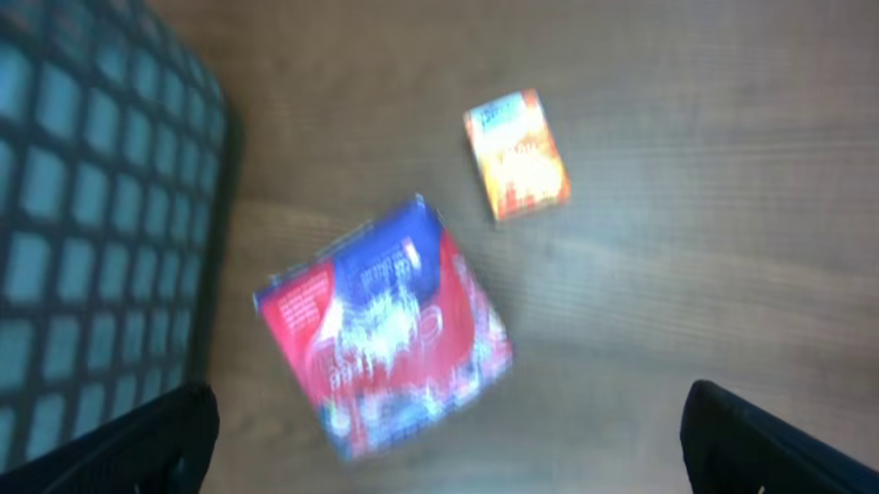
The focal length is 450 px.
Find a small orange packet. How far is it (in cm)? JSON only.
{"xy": [519, 163], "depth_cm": 29.8}
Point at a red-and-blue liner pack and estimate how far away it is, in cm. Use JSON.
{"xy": [386, 324], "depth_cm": 27.0}
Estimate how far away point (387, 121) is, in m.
0.35
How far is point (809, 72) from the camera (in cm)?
30.6
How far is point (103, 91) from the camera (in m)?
0.21
